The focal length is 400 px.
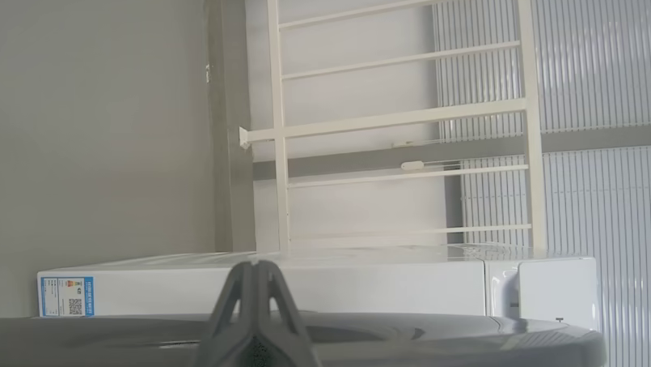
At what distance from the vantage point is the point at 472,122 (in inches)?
55.69

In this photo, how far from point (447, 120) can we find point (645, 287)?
82.9 centimetres

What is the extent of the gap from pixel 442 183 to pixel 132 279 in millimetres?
1119

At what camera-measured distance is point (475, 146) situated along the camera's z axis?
1408 mm

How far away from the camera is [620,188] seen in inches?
55.21

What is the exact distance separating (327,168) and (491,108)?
55.0cm

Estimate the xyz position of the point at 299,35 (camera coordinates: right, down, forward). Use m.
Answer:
(-0.095, -0.524, 1.472)

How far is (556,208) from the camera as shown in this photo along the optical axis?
4.627ft

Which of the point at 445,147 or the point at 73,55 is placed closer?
the point at 73,55

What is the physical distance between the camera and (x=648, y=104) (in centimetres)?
143.0

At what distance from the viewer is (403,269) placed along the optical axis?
20.09 inches

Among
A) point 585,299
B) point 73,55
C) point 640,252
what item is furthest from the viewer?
point 640,252

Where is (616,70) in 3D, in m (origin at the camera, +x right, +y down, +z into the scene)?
(0.948, -0.366, 1.452)

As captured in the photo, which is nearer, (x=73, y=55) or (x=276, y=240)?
(x=73, y=55)

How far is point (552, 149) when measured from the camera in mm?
1436

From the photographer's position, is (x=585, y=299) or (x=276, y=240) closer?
(x=585, y=299)

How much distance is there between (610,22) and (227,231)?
57.08 inches

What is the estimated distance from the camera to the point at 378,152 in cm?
144.3

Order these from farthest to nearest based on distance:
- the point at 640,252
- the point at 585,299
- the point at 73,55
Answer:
the point at 640,252
the point at 73,55
the point at 585,299

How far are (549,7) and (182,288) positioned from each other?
60.79 inches

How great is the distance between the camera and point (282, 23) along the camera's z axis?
1481 millimetres

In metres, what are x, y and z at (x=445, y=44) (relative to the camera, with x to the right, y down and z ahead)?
(0.388, -0.450, 1.420)

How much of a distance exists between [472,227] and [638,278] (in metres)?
0.547
